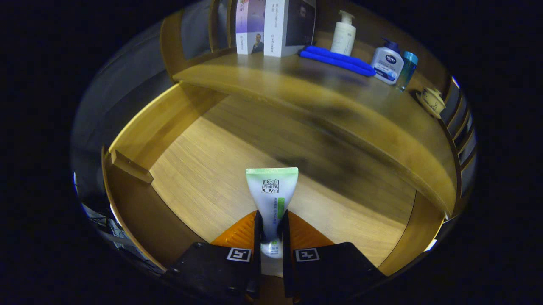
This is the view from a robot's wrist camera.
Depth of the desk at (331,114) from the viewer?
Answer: Approx. 0.093 m.
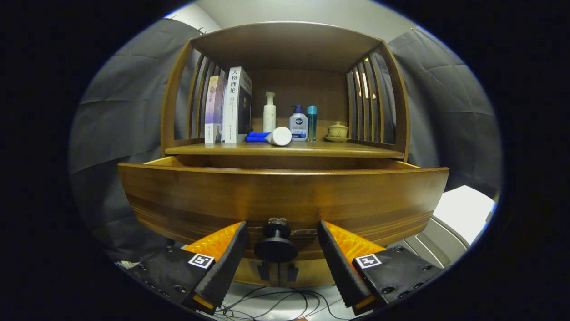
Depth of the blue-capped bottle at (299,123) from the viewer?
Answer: Approx. 0.468 m.
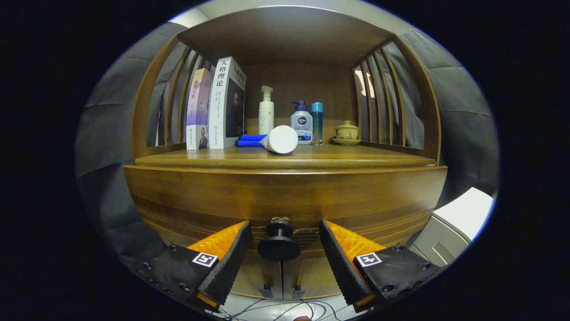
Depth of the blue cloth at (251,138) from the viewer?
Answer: Approx. 0.326 m.
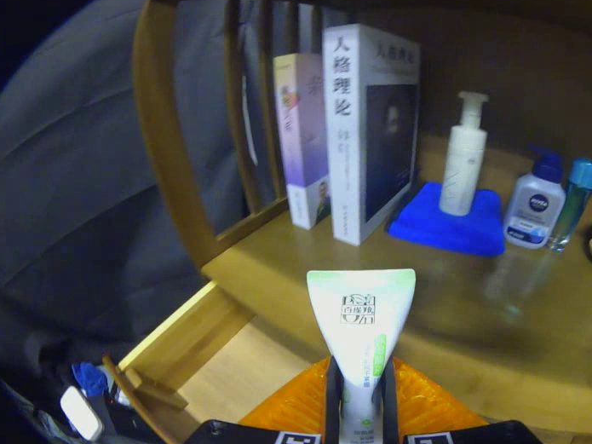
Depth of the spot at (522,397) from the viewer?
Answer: Approx. 0.111 m.
